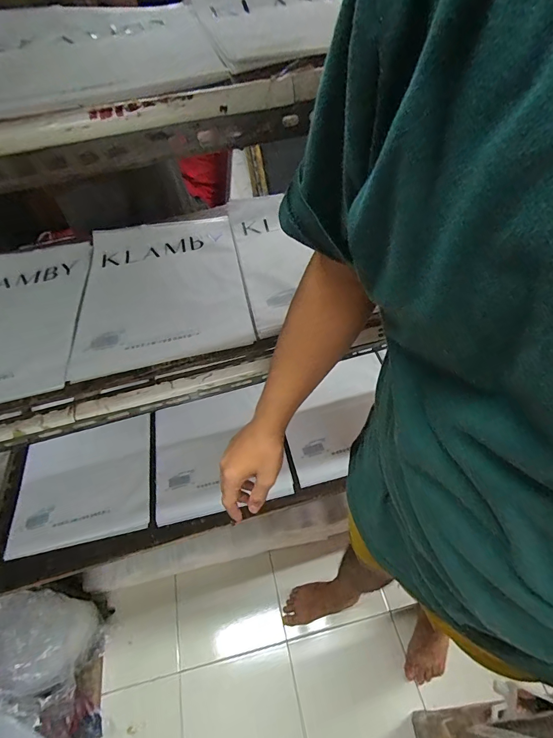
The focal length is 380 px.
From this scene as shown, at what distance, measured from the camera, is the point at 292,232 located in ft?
0.962

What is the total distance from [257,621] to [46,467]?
2.243 feet

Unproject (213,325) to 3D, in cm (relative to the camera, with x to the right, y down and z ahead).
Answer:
(-10.6, -7.2, 62.7)

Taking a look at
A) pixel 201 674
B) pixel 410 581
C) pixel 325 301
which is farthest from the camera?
pixel 201 674

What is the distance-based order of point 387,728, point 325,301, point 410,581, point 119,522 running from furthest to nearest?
1. point 387,728
2. point 119,522
3. point 410,581
4. point 325,301

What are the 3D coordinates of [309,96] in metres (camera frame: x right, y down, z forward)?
(0.027, -0.226, 0.312)

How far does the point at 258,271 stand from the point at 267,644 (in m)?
0.952

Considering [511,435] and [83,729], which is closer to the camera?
[511,435]

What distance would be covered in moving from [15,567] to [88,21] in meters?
0.922

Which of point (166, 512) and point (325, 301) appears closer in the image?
point (325, 301)

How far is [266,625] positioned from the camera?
1.017 m

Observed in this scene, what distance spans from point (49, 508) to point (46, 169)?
75.2 centimetres

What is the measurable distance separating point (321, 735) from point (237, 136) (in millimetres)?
1194

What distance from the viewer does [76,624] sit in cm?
89.7

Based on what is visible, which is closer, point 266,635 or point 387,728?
point 387,728

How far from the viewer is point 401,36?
0.522 ft

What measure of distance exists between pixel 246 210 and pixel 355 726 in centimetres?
120.1

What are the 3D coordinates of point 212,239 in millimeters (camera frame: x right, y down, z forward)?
(-132, -266, 776)

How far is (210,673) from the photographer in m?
0.963

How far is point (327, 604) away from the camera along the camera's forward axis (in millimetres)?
1012

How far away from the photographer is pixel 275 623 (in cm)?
101.5

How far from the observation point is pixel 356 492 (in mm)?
493

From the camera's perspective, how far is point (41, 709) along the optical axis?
84.9 cm
